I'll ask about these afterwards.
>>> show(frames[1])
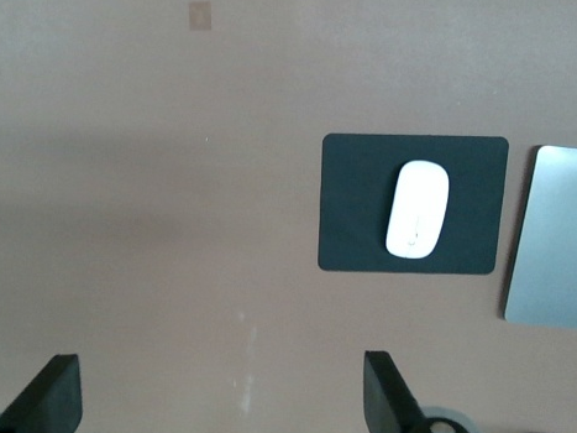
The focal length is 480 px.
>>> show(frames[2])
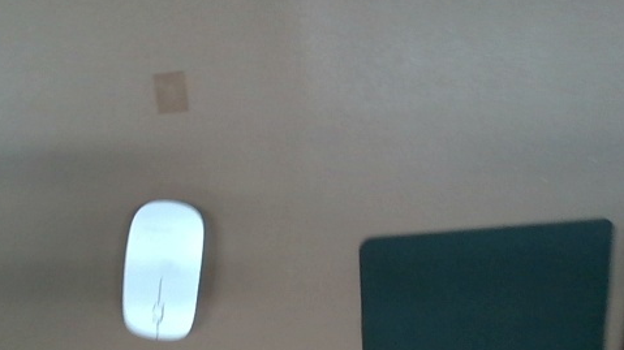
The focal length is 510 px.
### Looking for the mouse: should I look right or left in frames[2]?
left

